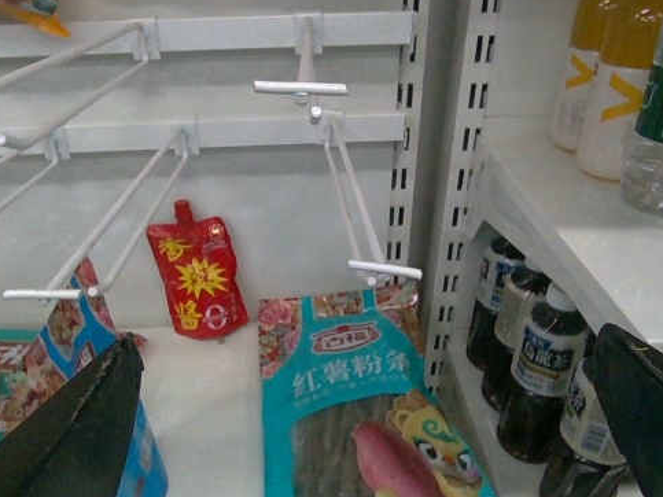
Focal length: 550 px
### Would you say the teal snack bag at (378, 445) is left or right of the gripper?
right

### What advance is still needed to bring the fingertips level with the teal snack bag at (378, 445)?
243 millimeters

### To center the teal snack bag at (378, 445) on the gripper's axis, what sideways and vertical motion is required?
49 millimeters right and 327 millimeters down

